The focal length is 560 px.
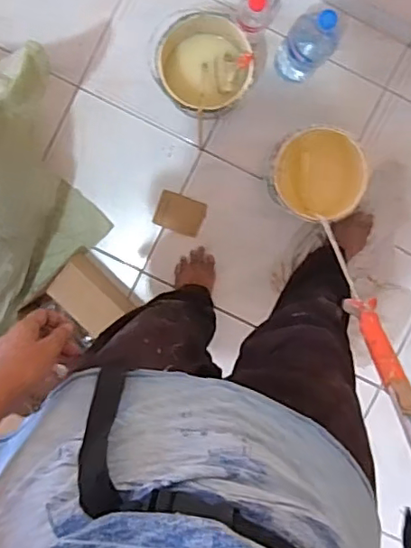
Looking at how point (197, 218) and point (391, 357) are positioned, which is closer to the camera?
point (391, 357)

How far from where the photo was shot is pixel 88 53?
4.109 ft

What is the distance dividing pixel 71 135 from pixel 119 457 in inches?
39.27

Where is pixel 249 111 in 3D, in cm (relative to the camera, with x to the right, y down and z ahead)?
(10.2, -37.4, 124.9)

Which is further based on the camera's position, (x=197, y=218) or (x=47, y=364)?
(x=197, y=218)

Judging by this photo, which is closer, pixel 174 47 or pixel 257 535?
pixel 257 535

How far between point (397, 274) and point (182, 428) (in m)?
1.002

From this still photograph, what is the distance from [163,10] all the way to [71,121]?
332mm

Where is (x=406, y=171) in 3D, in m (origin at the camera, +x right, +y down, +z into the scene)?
(0.474, -0.242, 1.282)

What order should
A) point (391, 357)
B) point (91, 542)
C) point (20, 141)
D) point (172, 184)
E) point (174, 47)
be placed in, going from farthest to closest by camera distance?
point (172, 184)
point (174, 47)
point (20, 141)
point (391, 357)
point (91, 542)

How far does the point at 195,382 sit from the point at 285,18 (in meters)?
0.972

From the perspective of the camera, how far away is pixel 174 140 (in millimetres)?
1278

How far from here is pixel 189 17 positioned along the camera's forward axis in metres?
1.046

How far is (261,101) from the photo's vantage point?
123.9cm

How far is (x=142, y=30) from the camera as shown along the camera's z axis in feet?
3.984

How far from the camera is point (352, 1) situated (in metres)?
1.202

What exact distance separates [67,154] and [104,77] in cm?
20.1

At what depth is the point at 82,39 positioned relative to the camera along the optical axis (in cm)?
125.4

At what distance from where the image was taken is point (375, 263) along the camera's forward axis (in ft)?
4.401

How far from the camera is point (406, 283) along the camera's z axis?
1358mm

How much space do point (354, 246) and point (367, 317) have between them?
0.549 metres

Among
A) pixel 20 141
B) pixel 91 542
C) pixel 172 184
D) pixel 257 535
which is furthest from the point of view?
pixel 172 184

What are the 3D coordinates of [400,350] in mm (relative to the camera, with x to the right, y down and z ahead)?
(480, 185, 1397)
